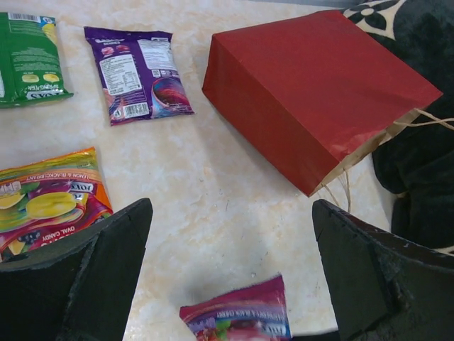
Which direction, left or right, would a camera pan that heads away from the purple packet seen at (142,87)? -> right
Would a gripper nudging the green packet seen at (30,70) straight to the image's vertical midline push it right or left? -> right
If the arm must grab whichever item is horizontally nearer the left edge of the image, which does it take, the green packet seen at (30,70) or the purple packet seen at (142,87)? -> the green packet
